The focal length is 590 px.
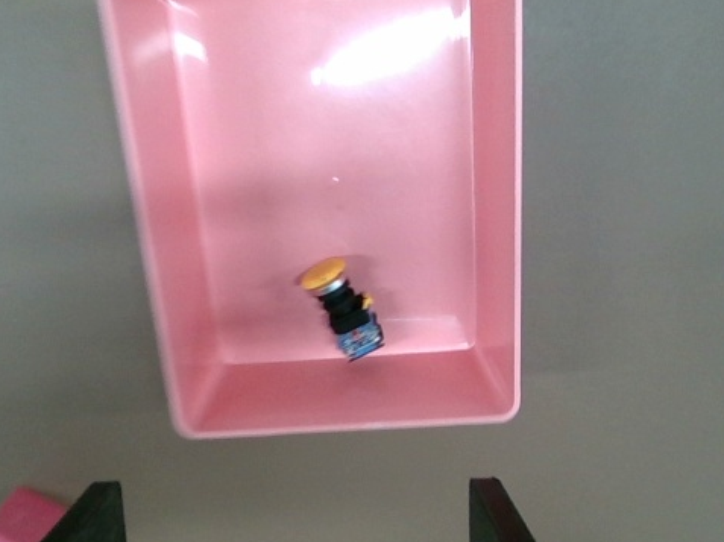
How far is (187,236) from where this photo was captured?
17.51 inches

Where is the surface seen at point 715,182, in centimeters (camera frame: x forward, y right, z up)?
(45.9, 27.1, 6.7)

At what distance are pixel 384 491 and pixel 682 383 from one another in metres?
0.276

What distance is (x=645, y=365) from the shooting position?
19.85 inches

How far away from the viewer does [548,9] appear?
424mm

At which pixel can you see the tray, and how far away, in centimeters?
[501, 184], 39.3 centimeters

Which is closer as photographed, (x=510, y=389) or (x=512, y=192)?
(x=512, y=192)

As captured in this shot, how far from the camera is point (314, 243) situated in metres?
0.476

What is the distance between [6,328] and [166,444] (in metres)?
0.172

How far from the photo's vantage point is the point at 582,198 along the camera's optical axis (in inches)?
18.21

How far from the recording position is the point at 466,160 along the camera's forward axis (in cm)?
45.4

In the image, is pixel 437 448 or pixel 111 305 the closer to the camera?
pixel 111 305

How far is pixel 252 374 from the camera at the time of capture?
0.490m

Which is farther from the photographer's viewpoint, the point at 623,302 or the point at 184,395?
the point at 623,302

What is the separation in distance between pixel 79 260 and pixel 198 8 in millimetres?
223

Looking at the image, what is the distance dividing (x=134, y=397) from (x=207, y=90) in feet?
0.898

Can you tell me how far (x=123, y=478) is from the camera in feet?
1.764

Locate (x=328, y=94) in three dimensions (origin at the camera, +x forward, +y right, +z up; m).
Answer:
(0.441, -0.025, 0.132)
